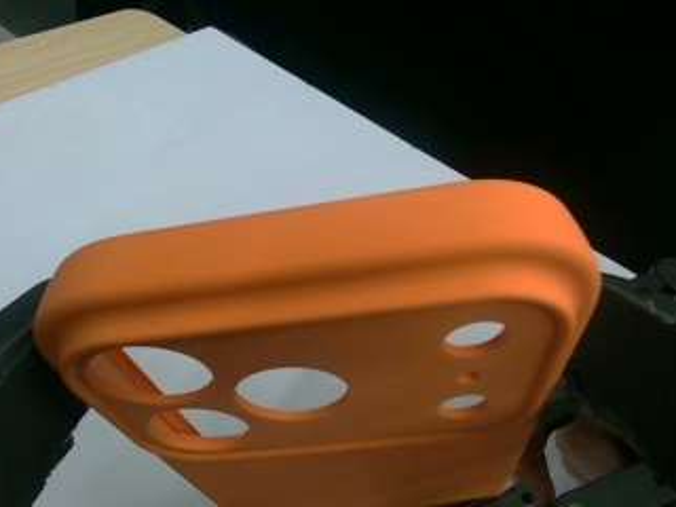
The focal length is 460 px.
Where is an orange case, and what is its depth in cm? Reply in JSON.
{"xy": [322, 286], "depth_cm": 5.6}
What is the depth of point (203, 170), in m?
0.34
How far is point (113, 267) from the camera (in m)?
0.06
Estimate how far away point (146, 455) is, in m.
0.21
